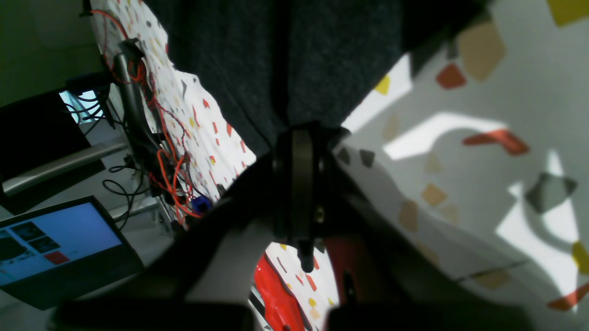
Prompt: what is distance between point (490, 46) and point (404, 65)
Answer in cm. Answer in JSON.
Response: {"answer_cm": 2}

Prompt: Is point (490, 46) nearer to the camera than point (395, 88), or the other way round? Answer in JSON.
Response: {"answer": "point (490, 46)"}

Prompt: I'd like the distance from the camera to point (447, 49). Answer in cm. Answer in JSON.
Response: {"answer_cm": 7}

Prompt: Tell me the distance between the camera and point (429, 57). Answer in cm. Answer in JSON.
Response: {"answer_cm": 7}

Prompt: Please give distance of point (429, 57) from point (466, 35). Answer in cm. Answer in JSON.
Response: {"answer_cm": 1}

Prompt: Need depth of point (466, 35) from the camera. Answer in cm. Answer in JSON.
Response: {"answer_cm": 6}

